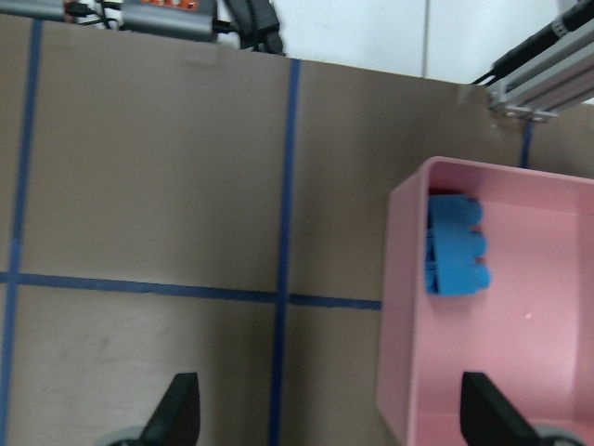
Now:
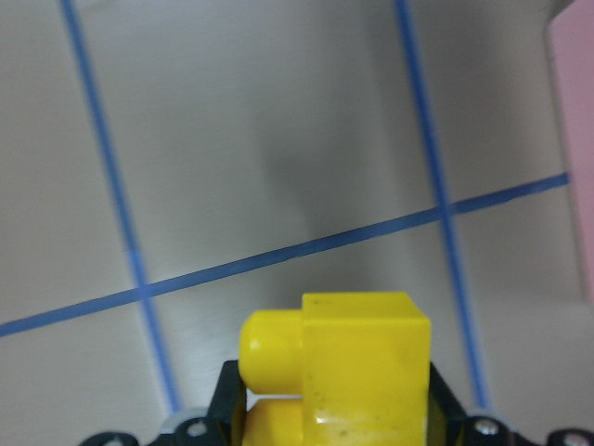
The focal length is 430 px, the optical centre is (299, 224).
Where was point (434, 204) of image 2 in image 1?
[275, 290]
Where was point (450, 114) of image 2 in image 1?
[310, 227]
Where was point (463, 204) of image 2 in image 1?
[298, 297]
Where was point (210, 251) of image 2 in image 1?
[84, 263]
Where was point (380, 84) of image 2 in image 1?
[266, 185]
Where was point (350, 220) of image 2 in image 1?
[207, 279]
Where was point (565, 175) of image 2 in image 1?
[379, 303]
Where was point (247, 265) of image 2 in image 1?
[110, 285]
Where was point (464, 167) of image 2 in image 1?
[308, 269]
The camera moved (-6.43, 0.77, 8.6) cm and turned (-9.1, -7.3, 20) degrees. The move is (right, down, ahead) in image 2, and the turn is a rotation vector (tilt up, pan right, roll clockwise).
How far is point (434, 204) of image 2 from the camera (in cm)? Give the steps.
Match in image 1: (275, 290)
Lens distortion: small
With the camera's turn undone = (275, 290) rotated by (9.1, 7.3, -20) degrees = (341, 217)
Disparity in x = 341 - 434 = -93 px
Pixels from centre = 341 - 299 = 42 px
Depth = (focal length · move right - pixels from centre · move ahead) / disparity = (430 · (-6.43) - 42 · 8.6) / (-93) = (-2764.9 - 361.2) / (-93) = -3126.1 / (-93) = 33.6 cm
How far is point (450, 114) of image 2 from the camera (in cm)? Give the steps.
Match in image 1: (310, 227)
Lens distortion: small
With the camera's turn undone = (310, 227) rotated by (9.1, 7.3, -20) degrees = (353, 145)
Disparity in x = 353 - 450 = -97 px
Pixels from centre = 353 - 299 = 54 px
Depth = (focal length · move right - pixels from centre · move ahead) / disparity = (430 · (-6.43) - 54 · 8.6) / (-97) = (-2764.9 - 464.4) / (-97) = -3229.3 / (-97) = 33.3 cm
